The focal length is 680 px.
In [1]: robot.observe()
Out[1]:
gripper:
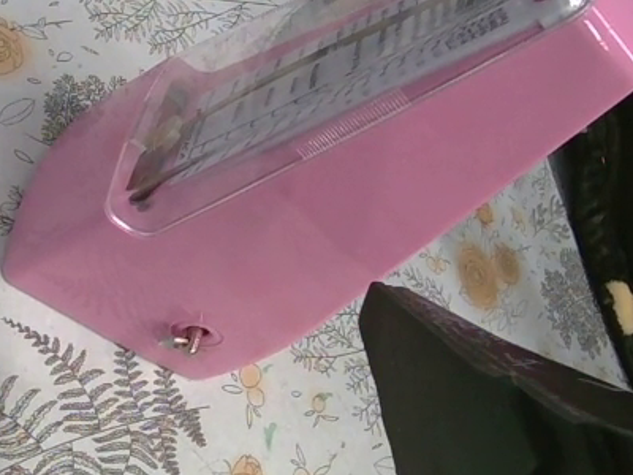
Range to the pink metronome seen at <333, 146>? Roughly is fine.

18cm

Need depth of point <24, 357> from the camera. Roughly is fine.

24cm

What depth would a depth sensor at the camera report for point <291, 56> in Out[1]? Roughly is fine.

21cm

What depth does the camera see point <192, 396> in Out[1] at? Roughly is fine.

28cm

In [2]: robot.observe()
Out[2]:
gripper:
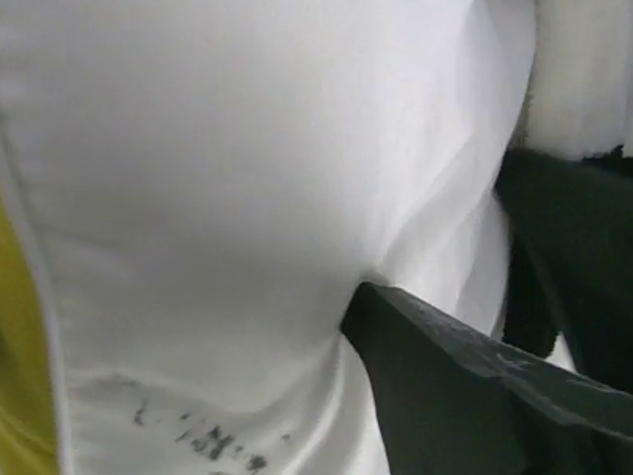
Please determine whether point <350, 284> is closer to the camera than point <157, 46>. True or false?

False

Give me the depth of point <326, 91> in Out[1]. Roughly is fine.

18cm

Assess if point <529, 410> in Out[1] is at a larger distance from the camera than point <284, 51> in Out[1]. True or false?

False

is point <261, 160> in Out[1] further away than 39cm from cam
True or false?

False

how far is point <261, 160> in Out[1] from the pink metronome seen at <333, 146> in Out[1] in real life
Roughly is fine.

2cm

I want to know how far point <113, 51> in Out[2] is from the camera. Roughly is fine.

10cm

